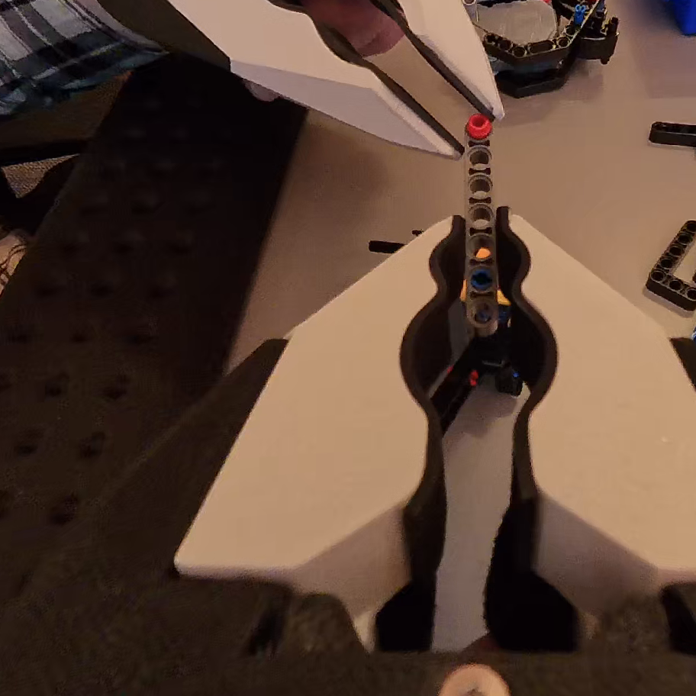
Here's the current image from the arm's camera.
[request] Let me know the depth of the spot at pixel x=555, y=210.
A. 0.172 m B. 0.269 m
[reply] B. 0.269 m
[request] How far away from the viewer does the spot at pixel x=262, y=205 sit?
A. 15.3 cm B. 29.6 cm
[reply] B. 29.6 cm
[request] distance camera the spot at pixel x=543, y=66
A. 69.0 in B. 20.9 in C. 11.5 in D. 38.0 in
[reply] C. 11.5 in
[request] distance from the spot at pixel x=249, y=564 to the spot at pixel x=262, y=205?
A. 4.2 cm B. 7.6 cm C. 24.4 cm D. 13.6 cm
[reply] C. 24.4 cm
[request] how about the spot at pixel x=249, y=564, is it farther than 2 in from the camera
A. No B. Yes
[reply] B. Yes
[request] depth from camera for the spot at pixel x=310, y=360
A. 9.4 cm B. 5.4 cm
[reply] A. 9.4 cm
